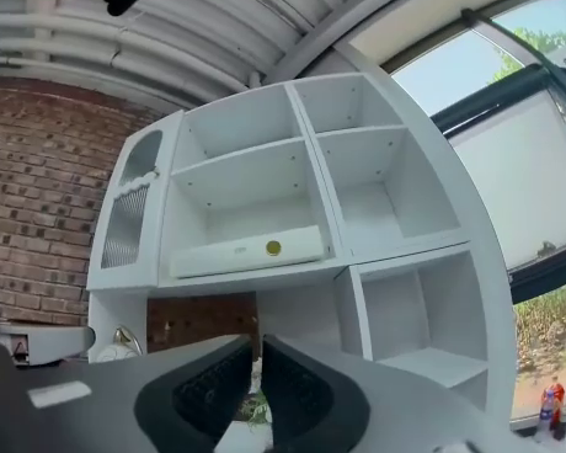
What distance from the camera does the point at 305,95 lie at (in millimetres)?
594

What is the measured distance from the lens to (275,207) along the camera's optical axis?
0.644 meters

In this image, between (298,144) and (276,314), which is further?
(276,314)

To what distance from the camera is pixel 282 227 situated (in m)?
0.614

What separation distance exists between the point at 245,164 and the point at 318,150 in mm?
191

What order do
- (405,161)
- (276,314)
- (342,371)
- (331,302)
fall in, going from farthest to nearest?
1. (276,314)
2. (331,302)
3. (405,161)
4. (342,371)

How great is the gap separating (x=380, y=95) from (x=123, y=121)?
1312 millimetres

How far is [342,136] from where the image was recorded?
0.435 metres

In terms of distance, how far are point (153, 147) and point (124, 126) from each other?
67.6 centimetres

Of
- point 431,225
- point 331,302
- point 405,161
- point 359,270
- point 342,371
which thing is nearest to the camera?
point 342,371

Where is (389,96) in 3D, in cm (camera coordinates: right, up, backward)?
(32.7, 39.3, -47.6)

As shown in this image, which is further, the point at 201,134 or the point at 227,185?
the point at 201,134

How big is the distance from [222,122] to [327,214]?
22.53 inches

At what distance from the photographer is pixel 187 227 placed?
19.90 inches

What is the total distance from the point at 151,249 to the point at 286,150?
1.318 feet

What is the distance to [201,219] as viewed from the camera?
606 millimetres

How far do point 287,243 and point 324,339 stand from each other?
2.061ft

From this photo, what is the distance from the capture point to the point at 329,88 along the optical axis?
22.73 inches

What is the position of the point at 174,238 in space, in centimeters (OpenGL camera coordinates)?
(-28.0, -2.7, -42.8)

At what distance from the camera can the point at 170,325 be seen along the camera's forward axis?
637 mm

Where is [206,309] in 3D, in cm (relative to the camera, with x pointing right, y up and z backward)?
(-36.5, -39.8, -78.5)

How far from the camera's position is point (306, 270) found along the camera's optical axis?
315mm

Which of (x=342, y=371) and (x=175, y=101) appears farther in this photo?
(x=175, y=101)
